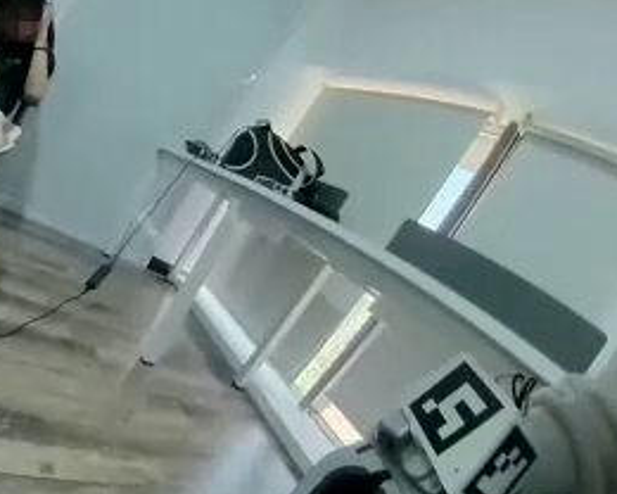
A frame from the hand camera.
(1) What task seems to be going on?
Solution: Unclear; no object is being handled
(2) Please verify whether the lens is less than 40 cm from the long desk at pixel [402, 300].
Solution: No
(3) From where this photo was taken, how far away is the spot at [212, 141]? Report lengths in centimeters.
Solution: 236.7 cm
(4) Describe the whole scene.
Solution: The view is tilted and shows a long white table in front of windows with pale blinds drawn. A black bag with light trim sits toward the far end of the table, and a dark cable runs down to the wood-look floor. Part of a person is visible at the upper left, and a device with black-and-white square markers is at the lower right.
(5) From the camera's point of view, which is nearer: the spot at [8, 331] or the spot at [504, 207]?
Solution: The spot at [8, 331]
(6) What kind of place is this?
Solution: A room with a wood-look floor
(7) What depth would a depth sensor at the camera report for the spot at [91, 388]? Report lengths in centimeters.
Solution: 84.7 cm
